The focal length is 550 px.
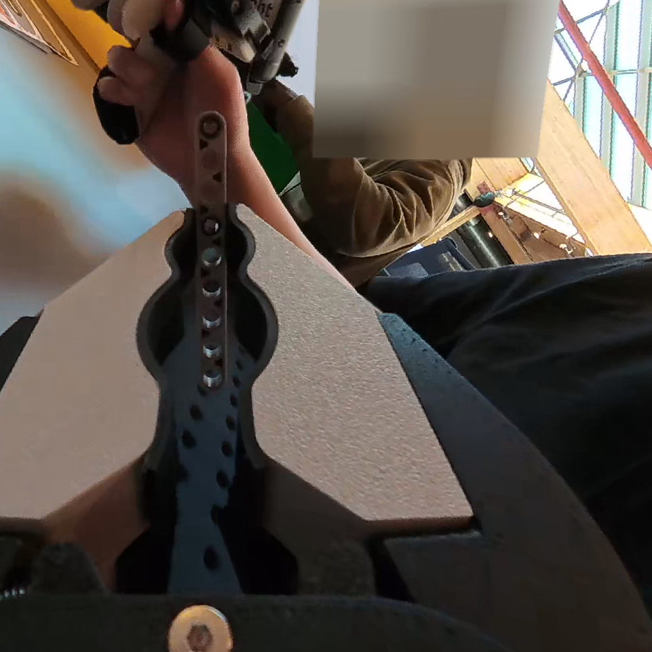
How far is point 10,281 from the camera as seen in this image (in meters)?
0.211

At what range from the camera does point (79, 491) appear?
0.214 ft

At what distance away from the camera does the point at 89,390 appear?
7.7 cm

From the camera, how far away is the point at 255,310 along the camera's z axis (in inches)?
3.96

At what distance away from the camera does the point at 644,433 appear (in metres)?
0.323

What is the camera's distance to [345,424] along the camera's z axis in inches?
3.14

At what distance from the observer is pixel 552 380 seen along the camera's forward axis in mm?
363

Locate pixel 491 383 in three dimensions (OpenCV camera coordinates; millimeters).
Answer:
(98, 32, 378)

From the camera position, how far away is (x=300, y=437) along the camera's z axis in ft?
0.252

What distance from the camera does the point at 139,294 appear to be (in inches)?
3.77

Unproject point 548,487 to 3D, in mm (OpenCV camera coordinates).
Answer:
(26, 19, 77)

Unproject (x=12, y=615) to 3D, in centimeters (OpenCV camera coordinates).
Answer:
(-3.0, 2.7, 5.1)

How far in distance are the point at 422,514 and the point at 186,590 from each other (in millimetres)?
140
